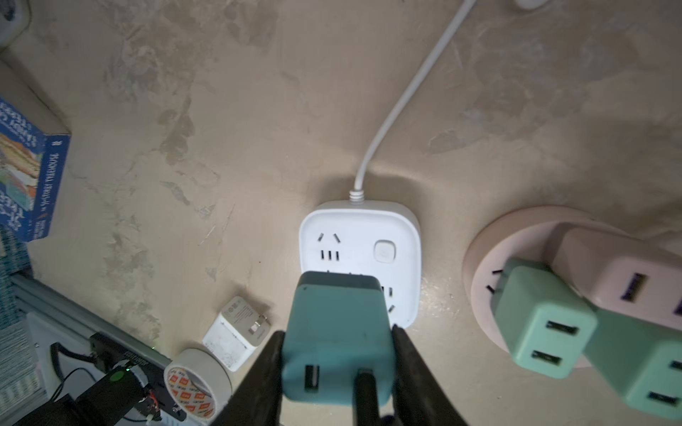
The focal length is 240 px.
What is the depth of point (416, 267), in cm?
17.5
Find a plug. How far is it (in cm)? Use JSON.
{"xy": [338, 321], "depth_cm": 9.1}
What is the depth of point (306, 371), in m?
0.081
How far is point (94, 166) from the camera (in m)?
0.298
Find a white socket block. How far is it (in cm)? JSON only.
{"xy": [402, 229], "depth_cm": 17.1}
